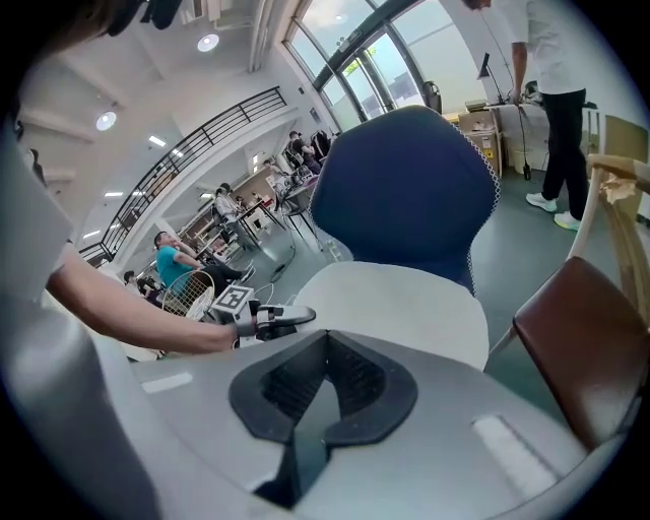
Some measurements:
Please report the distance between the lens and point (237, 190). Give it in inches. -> Approximately 173.6 in.
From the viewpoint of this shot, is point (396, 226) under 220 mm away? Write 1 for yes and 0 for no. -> 0
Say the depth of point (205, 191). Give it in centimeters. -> Point (205, 191) sits about 445.0 cm away.
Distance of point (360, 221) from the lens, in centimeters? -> Around 40.2 cm.
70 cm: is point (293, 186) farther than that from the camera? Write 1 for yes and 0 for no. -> 1
